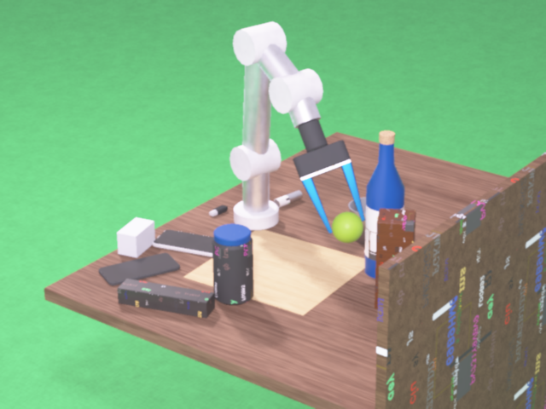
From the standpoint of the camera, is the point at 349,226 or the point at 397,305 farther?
the point at 349,226

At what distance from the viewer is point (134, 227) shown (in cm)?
287.3

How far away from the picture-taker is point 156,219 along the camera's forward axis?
4741 millimetres

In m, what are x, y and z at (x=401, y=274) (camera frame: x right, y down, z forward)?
(0.206, 0.113, 2.203)

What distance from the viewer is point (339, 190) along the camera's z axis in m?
3.159

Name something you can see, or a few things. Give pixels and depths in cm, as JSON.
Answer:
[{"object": "block", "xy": [136, 237], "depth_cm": 283.9}]

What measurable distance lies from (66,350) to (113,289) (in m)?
1.271

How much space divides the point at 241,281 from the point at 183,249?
0.884 feet

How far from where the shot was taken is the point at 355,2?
7067 mm

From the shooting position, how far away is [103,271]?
278.7 centimetres

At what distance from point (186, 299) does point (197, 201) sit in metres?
2.259

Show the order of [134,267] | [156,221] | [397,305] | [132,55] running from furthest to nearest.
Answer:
[132,55]
[156,221]
[134,267]
[397,305]

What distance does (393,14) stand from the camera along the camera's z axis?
6.887 m

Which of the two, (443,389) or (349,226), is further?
(349,226)

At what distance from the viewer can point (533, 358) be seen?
2752mm

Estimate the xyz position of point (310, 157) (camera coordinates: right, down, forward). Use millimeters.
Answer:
(75, -95, 2759)

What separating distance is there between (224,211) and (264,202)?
0.124 m

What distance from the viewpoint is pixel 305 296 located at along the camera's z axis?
2.698 m
